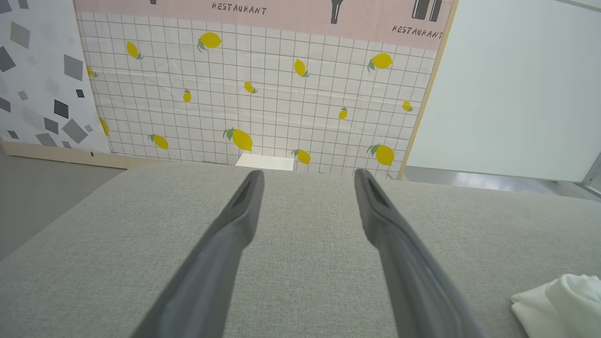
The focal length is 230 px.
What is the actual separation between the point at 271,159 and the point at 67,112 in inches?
32.40

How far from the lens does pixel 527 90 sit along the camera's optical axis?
3.176 ft

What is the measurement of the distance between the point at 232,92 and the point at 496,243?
2.692 ft

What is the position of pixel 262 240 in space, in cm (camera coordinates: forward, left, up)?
(27.1, 4.2, -9.3)

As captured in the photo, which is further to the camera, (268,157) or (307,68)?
(268,157)

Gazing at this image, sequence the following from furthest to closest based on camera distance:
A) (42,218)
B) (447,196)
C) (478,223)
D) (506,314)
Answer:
(42,218)
(447,196)
(478,223)
(506,314)

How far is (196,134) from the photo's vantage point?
3.011 ft

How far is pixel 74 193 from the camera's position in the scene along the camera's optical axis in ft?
2.768

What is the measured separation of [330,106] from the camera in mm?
852

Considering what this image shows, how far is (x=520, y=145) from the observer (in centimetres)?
108.3

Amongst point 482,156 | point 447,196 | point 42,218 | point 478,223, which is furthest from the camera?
point 482,156

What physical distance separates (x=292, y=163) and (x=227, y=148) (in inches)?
10.64

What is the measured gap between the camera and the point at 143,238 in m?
0.258

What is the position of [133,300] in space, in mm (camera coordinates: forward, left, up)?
(196, 144, -122)

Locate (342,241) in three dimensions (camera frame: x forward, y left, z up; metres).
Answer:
(0.282, -0.053, -0.098)

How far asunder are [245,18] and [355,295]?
80.9cm

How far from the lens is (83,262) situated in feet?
0.739

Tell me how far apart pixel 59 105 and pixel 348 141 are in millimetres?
1139

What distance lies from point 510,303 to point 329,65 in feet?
2.444

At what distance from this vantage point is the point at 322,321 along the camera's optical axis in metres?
0.195

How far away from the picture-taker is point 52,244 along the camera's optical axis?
9.62 inches

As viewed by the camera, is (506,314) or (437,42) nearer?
(506,314)

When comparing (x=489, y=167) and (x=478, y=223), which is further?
(x=489, y=167)
